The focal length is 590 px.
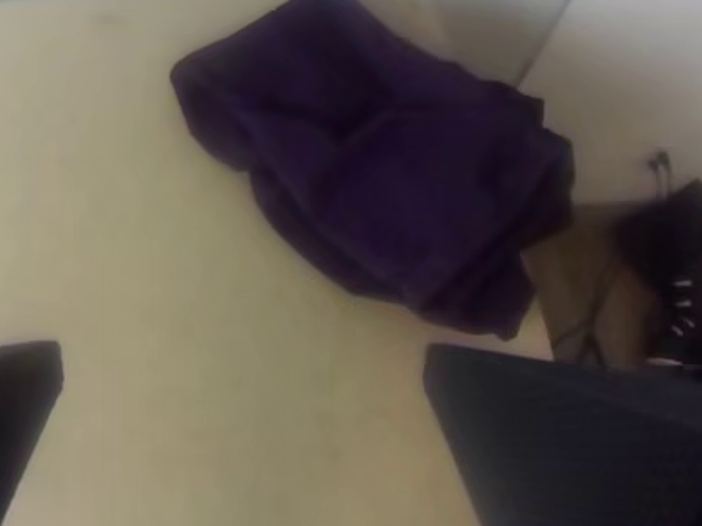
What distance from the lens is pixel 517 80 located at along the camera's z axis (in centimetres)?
90.5

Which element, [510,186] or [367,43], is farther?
[367,43]

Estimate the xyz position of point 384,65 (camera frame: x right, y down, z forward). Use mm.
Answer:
(28, -147, 422)

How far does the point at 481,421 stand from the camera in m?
0.095

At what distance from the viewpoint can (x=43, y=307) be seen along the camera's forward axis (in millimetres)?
339

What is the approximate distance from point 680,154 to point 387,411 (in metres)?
1.262

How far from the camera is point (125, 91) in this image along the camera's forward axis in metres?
0.417

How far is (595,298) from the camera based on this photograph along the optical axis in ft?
4.922

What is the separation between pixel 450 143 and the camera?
1.211 ft

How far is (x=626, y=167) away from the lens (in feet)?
4.221

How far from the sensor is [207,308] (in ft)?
1.205

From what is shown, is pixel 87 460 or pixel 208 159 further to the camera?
pixel 208 159

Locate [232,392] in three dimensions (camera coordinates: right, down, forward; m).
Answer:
(-0.071, 0.081, 0.351)

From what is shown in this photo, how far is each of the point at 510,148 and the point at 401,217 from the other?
0.084 m

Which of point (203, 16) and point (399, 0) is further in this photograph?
point (399, 0)

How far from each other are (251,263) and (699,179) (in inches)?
60.08

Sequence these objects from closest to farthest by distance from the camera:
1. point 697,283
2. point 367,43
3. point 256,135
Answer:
point 256,135
point 367,43
point 697,283

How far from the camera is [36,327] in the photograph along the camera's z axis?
0.333 m

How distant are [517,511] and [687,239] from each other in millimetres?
1681

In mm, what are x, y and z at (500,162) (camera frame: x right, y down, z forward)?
(95, -61, 356)

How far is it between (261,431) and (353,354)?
78 mm

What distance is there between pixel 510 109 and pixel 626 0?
561mm

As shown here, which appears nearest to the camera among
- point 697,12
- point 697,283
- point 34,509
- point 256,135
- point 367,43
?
point 34,509
